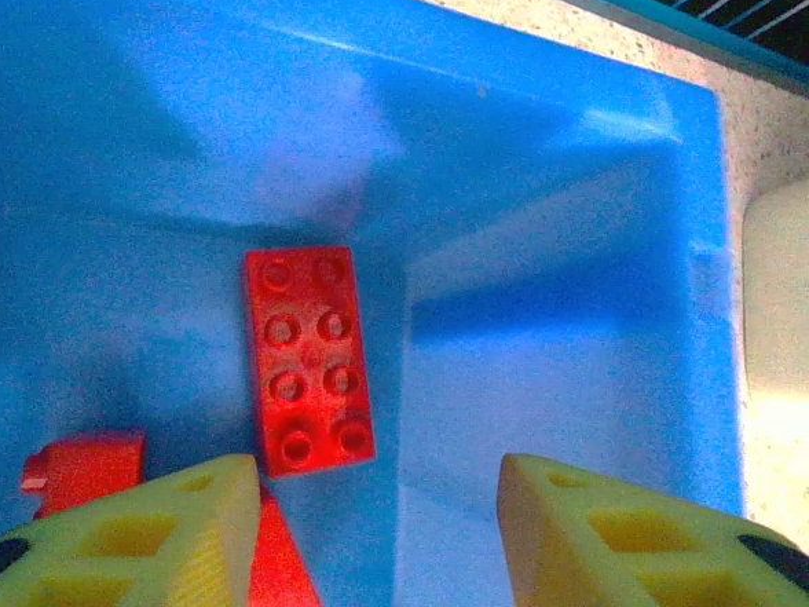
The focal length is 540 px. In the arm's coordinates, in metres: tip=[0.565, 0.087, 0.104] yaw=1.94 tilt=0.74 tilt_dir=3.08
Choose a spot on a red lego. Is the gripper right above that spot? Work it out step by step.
Red lego: at (306, 342)
Where the gripper would land: (301, 450)
Error right in the picture: about 0.002 m
Error up in the picture: about 0.029 m
Picture right, in the arm's axes = (cos(yaw), sin(yaw)) = (cos(1.94), sin(1.94)) = (-0.361, 0.933)
Picture up, in the arm's axes = (-sin(yaw), cos(yaw)) = (-0.933, -0.361)
Move = error right * picture right + error up * picture up = 0.002 * (-0.361, 0.933) + 0.029 * (-0.933, -0.361) = (-0.028, -0.009) m
Target = tip + move = (0.565, 0.087) + (-0.028, -0.009) = (0.537, 0.078) m
Distance to move = sqrt((-0.028)^2 + (-0.009)^2) = 0.029 m
Lined up (within 0.02 m)? 0.029 >= 0.02, so no
